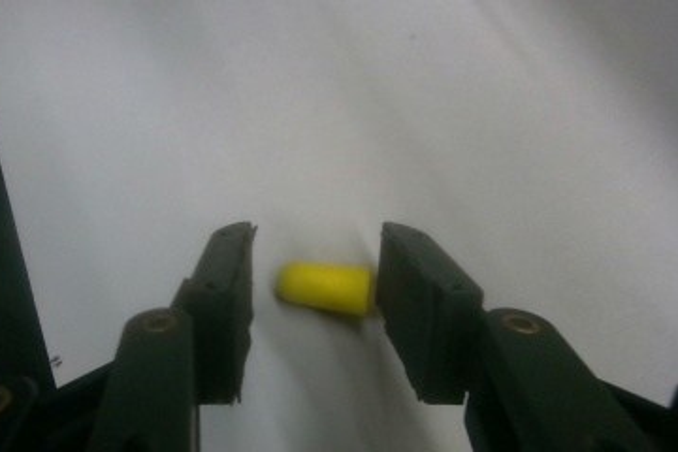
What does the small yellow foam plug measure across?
About 0.5 inches
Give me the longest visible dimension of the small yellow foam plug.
About 1.0 inches
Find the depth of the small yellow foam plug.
About 4.2 inches
